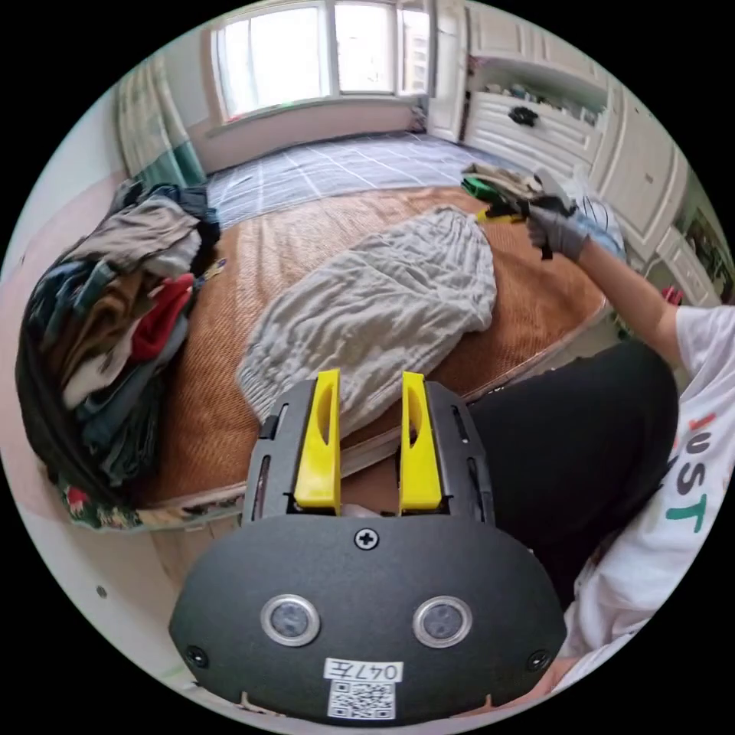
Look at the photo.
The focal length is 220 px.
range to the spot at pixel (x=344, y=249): 87.2 cm
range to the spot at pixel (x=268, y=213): 119.5 cm
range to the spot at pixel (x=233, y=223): 116.7 cm
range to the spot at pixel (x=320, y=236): 102.4 cm
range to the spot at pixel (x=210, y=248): 98.8 cm
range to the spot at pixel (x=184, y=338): 65.4 cm
